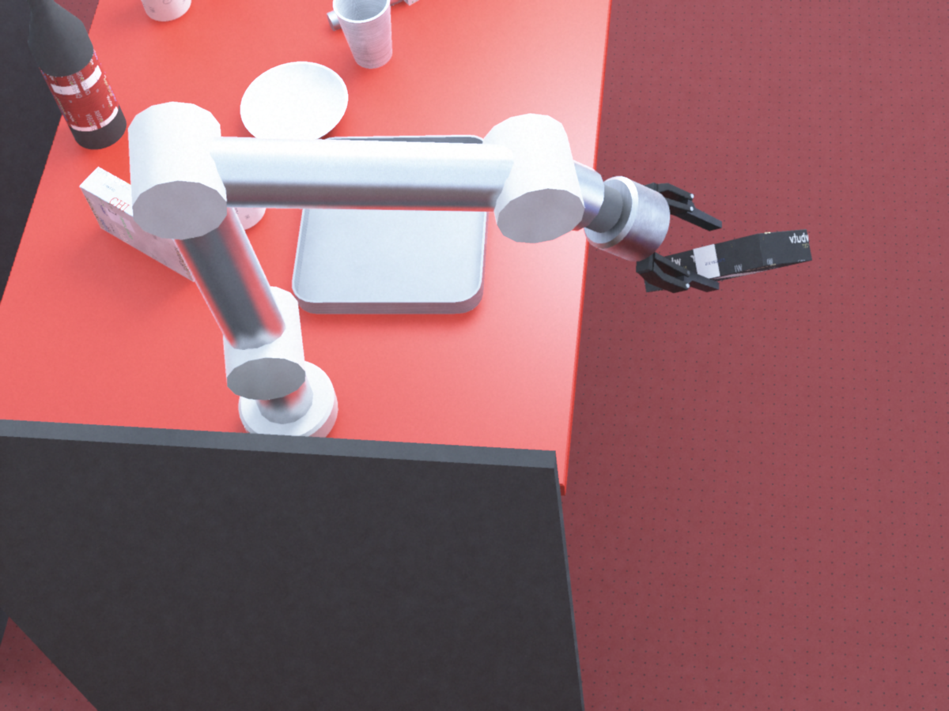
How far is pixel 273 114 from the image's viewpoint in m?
2.13

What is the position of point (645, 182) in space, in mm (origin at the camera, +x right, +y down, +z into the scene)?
(351, -356, 3146)

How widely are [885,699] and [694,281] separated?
1156mm

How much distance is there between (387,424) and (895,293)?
1.44m

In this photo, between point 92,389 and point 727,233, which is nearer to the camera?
point 92,389

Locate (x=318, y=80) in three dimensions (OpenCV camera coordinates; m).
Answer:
(-0.217, -0.382, 2.135)

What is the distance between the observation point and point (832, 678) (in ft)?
8.43

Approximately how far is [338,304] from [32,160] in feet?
3.60

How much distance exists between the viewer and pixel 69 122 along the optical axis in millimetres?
2091

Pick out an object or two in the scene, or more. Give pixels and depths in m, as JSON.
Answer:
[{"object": "box", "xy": [744, 255], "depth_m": 1.670}, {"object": "cup", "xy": [366, 30], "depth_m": 2.080}]

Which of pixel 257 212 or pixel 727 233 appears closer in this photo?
pixel 257 212

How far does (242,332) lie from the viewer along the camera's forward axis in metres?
1.65

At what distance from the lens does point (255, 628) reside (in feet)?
6.66

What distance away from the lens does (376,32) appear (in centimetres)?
209.1

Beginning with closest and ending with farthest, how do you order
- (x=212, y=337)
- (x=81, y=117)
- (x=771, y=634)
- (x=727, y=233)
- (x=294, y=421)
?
(x=294, y=421), (x=212, y=337), (x=81, y=117), (x=771, y=634), (x=727, y=233)

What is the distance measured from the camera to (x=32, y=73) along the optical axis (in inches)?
108.86

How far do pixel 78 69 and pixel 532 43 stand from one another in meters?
0.62

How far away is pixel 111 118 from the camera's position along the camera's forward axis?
209.8 cm
